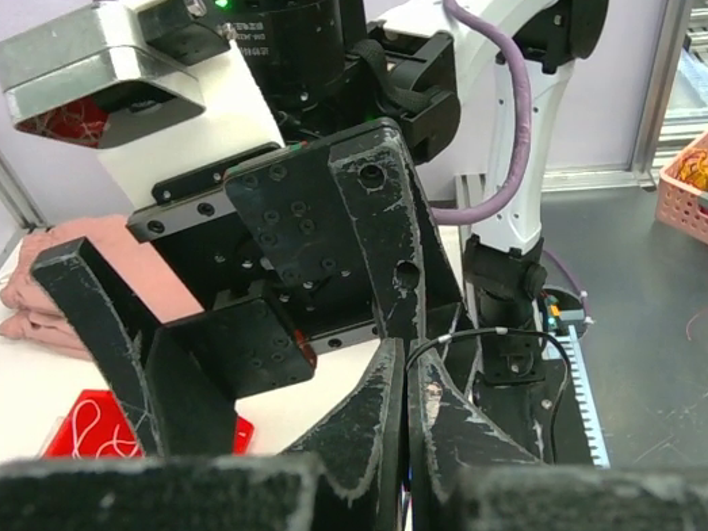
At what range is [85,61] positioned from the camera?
16.0cm

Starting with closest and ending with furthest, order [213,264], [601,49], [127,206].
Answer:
[213,264]
[601,49]
[127,206]

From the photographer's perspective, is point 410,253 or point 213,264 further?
point 213,264

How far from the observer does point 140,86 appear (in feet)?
0.557

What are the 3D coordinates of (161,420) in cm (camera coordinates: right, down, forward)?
(-6.6, 5.4, 20.8)

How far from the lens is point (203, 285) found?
0.233 m

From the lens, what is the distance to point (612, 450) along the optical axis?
58.0 cm

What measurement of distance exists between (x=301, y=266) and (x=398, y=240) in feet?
0.150

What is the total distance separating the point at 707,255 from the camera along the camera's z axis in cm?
75.1

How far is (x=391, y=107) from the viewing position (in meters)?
0.298

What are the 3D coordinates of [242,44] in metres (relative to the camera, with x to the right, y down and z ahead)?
(-0.043, -0.087, 0.238)

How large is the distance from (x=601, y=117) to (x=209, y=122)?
796 millimetres

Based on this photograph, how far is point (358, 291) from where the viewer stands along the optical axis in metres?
0.230

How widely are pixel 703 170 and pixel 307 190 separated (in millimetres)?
767

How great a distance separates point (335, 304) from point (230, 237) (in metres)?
0.048

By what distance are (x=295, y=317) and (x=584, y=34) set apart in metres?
0.378

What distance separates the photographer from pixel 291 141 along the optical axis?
26.6cm

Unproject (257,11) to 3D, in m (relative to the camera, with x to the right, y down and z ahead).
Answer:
(-0.036, -0.098, 0.231)

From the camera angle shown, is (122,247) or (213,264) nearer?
(213,264)

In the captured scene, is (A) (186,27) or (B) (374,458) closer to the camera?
(B) (374,458)

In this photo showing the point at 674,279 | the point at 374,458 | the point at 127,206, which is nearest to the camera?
the point at 374,458

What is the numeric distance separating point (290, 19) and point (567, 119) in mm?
723

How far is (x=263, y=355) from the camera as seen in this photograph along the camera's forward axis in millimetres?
241
